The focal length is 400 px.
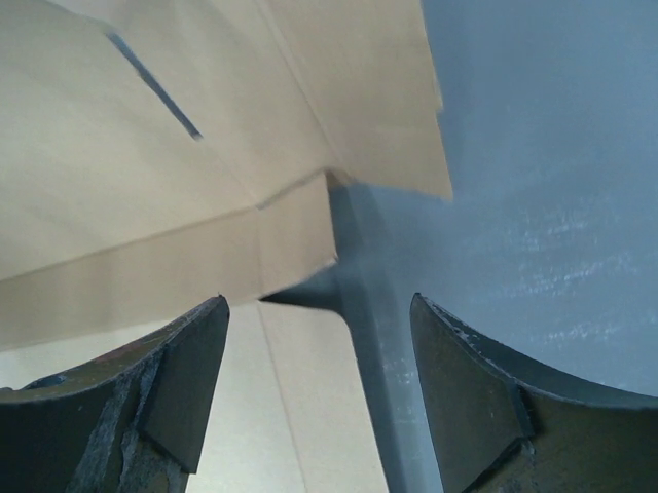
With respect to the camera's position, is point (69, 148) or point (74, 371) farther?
point (69, 148)

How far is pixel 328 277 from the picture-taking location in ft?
0.790

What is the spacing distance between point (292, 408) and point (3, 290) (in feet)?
0.840

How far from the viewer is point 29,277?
12.08 inches

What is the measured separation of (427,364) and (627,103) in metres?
0.171

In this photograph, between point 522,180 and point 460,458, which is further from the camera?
point 522,180

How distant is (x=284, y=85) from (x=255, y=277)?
0.108m

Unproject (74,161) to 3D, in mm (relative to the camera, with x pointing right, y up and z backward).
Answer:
(-140, 49, -219)

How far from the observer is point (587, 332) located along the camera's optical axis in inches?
7.93

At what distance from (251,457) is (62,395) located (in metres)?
0.225

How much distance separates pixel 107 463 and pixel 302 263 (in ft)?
0.516

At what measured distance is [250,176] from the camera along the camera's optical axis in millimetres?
226

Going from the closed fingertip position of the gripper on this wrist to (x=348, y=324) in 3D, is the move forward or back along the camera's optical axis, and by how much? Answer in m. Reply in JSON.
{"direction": "forward", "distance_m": 0.089}

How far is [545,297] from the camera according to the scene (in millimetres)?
207

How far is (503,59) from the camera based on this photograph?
0.210 m

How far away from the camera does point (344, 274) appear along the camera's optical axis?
23.8cm

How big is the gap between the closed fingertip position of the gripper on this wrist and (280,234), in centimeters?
9.1

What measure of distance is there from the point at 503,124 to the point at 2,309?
0.386 metres

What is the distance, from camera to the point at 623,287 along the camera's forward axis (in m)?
0.196

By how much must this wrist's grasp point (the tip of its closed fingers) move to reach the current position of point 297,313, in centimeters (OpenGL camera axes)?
(-1.5, -1.9, -9.6)

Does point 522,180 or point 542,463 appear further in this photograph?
point 522,180

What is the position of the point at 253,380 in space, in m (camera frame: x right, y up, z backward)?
(-0.048, -0.083, -0.255)

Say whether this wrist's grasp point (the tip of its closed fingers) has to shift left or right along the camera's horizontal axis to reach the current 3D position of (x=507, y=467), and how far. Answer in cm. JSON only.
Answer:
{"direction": "right", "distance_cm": 3.6}

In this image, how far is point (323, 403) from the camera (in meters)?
0.241

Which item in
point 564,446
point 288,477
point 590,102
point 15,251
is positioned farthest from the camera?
point 15,251

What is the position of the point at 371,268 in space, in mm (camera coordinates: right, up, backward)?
(25, -11, -233)

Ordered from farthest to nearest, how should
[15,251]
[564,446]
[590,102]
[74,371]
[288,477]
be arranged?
[15,251] > [288,477] > [590,102] > [74,371] > [564,446]
